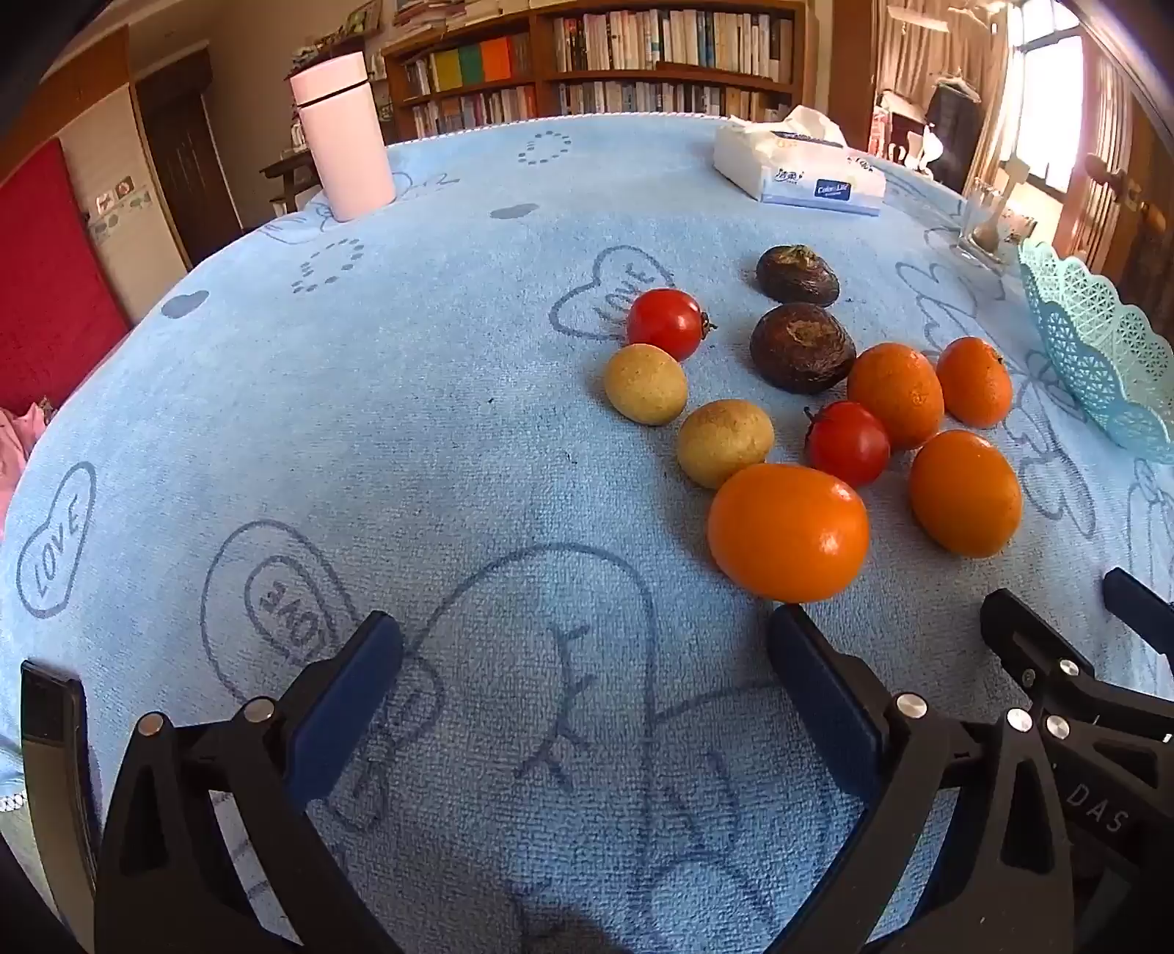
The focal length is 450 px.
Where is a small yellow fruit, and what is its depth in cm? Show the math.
Location: (646, 385)
Edge pixels: (619, 411), (672, 358)
Span in the image = sqrt((672 - 619)^2 + (411 - 358)^2) = 75 px
Physical span: about 2.4 cm
Distance = focal length * physical span / span in the image = 450 * 2.4 / 75 = 14.4 cm
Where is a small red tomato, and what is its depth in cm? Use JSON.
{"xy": [845, 445], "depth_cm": 11.8}
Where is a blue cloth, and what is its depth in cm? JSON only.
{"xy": [352, 419], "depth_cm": 15.6}
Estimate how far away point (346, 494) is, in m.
0.137
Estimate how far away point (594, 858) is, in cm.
7.4
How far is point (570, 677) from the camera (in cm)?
10.1
